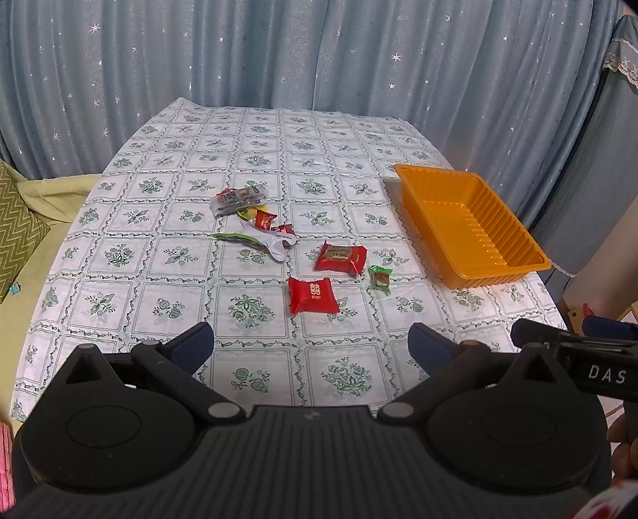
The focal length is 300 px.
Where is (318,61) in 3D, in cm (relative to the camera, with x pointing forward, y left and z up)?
(77.1, -2.1, 58.0)

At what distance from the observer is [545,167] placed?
1070mm

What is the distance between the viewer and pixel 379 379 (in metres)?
0.298

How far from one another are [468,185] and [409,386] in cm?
44.4

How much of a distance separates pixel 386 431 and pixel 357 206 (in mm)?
482

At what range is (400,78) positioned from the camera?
0.815 metres

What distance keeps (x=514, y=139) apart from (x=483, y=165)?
210mm

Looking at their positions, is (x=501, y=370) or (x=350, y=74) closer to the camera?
(x=501, y=370)

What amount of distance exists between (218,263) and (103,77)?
0.827 metres

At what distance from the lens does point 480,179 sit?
0.536 metres

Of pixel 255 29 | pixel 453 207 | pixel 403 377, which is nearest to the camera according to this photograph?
pixel 403 377

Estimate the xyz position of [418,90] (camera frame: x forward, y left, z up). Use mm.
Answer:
(874, -371, 563)

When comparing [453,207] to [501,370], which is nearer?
[501,370]

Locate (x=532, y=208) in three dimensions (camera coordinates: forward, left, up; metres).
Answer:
(1.194, -1.124, 0.222)

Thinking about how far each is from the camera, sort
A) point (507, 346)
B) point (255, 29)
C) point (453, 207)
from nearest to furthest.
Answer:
point (507, 346)
point (453, 207)
point (255, 29)

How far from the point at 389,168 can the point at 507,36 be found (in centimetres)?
76.0

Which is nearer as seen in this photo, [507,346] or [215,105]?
[507,346]

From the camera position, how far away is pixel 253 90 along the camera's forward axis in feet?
2.833

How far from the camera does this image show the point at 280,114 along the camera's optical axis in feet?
2.628

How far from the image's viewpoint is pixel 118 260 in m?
0.365

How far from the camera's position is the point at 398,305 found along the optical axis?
14.59 inches

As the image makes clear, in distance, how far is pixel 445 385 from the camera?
6.8cm

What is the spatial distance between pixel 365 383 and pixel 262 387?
0.357 ft
